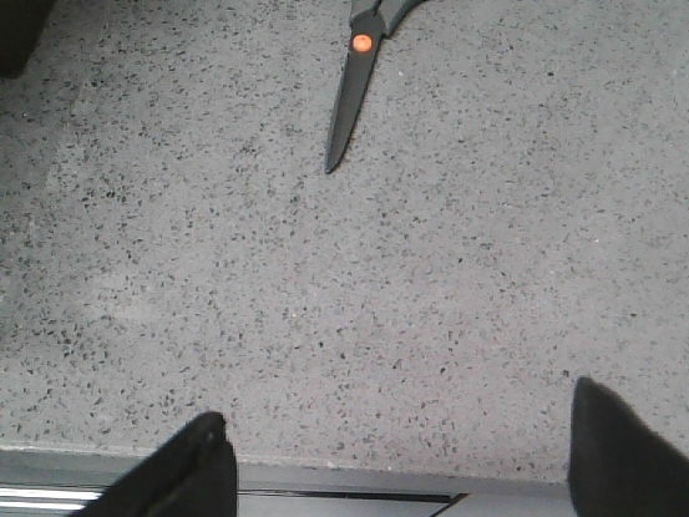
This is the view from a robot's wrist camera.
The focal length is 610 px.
Relative to the gripper's current aim, how far over and up or down is the scissors?
left by 1.3 centimetres, up by 8.5 centimetres
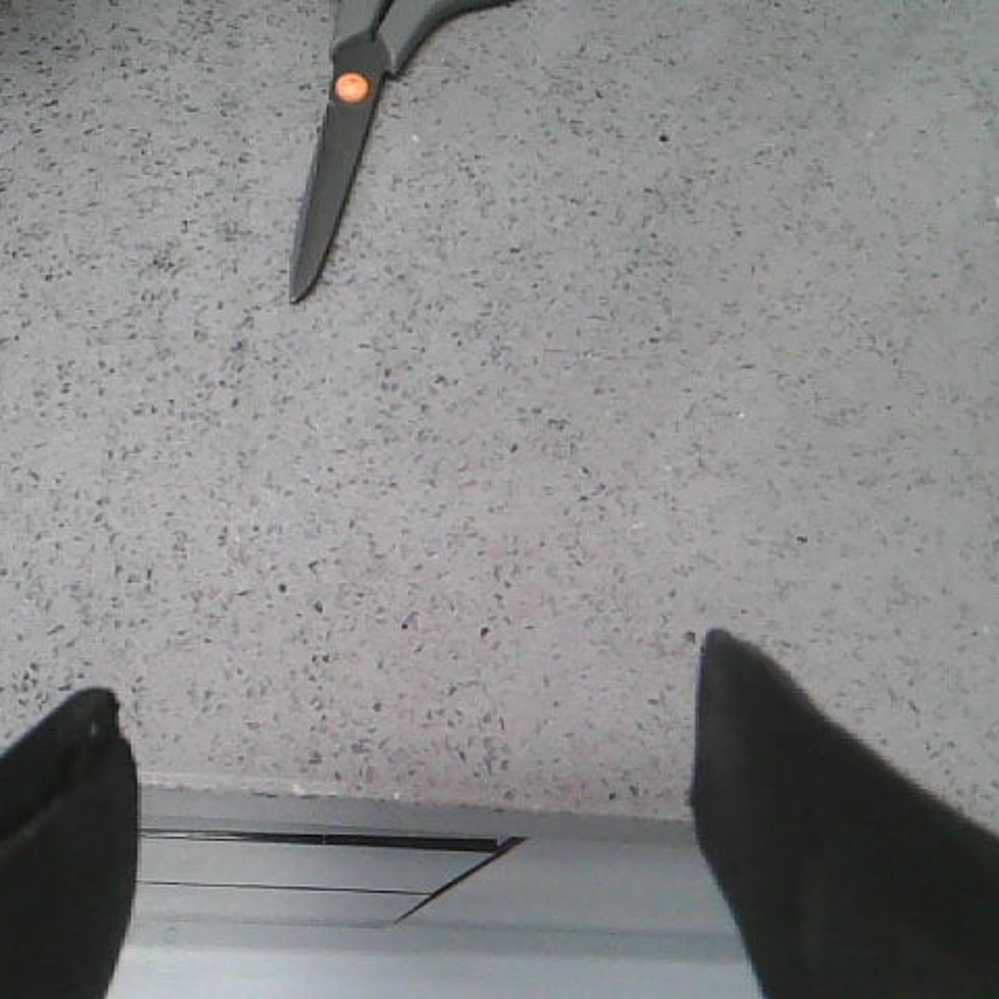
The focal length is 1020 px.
Relative to the gripper's current aim, how far over and up or down is the scissors?
left by 1.4 centimetres, up by 8.2 centimetres
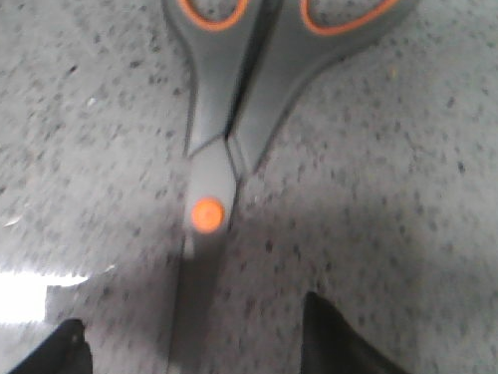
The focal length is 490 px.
Relative to the gripper's current aim, how far over and up or down is the scissors?
right by 1.6 centimetres, up by 6.3 centimetres
